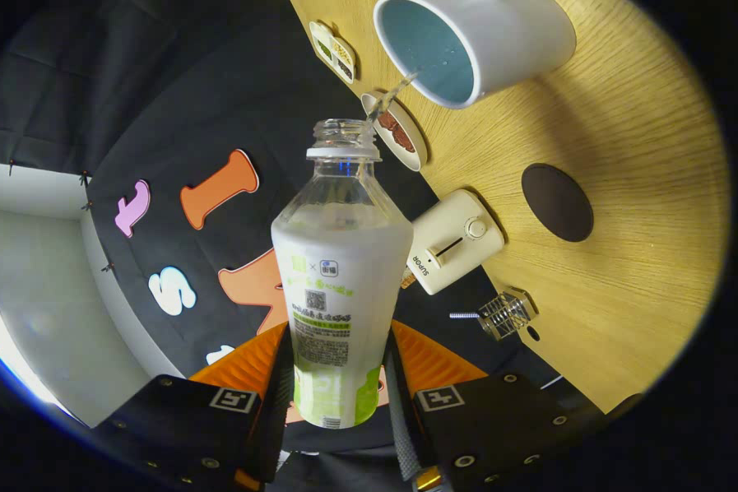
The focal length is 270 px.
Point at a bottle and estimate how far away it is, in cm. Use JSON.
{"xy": [341, 269], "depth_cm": 9.2}
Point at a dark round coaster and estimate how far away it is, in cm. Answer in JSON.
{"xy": [556, 201], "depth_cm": 20.5}
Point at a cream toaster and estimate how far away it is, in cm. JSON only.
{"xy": [456, 240], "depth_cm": 36.5}
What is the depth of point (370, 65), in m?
0.44
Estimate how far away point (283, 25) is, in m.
0.77
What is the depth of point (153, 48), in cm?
78.2
